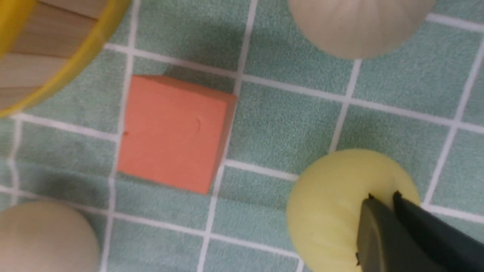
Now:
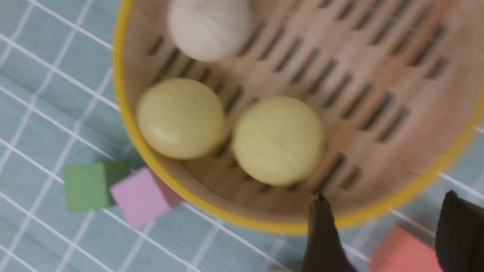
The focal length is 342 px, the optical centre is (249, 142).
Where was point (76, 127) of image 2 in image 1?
out of view
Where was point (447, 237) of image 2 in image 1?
on the gripper
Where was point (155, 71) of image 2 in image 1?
out of view
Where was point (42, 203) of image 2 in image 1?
out of view
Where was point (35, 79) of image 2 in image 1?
out of view
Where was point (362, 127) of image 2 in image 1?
out of view
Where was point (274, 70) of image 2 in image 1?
out of view
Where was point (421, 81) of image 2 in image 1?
out of view
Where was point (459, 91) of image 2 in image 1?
out of view
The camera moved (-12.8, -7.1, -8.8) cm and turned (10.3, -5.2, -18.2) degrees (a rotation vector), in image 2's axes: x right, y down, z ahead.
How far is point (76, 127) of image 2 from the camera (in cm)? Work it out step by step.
In image 1: out of view, so can't triangulate
Depth: about 28.5 cm
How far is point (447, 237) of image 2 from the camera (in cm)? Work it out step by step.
In image 1: it moves with the camera, so can't triangulate
Depth: about 10.3 cm
